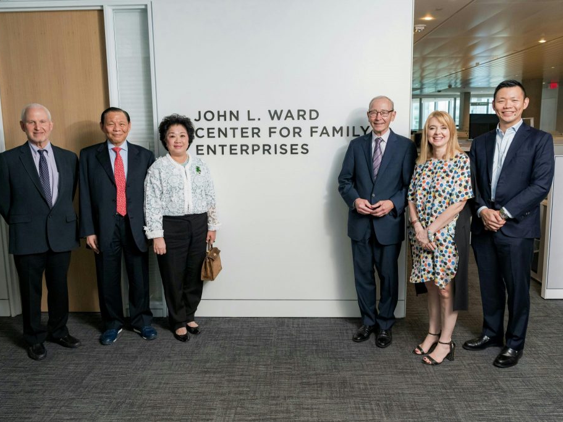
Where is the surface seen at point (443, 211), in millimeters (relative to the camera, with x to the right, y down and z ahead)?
(1005, 0, 3007)

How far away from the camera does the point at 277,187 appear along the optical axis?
3.84 metres

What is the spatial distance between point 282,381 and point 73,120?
2641 mm

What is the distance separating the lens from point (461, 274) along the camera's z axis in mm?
3048

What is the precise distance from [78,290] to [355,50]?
3.03 m

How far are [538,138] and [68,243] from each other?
10.2 feet

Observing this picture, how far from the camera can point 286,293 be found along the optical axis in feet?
13.1

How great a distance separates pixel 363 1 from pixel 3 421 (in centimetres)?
357

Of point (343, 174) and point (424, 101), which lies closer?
point (343, 174)

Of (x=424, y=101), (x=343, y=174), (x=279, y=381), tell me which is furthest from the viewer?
(x=424, y=101)

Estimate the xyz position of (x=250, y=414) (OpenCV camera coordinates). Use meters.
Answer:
(-0.17, 1.10, 2.58)

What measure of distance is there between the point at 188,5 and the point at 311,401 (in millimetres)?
2938

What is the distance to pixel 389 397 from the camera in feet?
9.00

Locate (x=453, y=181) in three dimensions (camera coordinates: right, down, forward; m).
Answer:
(1.05, -0.18, 2.97)

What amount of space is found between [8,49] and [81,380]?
267 centimetres

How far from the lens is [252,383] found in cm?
292

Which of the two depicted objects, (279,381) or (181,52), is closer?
(279,381)

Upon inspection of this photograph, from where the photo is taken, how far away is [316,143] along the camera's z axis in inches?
148

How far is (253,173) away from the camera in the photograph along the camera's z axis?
3832 mm

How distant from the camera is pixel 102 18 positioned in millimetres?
3776

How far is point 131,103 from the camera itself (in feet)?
12.6

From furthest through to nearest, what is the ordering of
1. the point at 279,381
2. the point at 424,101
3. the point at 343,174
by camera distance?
the point at 424,101 → the point at 343,174 → the point at 279,381

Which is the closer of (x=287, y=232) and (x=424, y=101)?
(x=287, y=232)
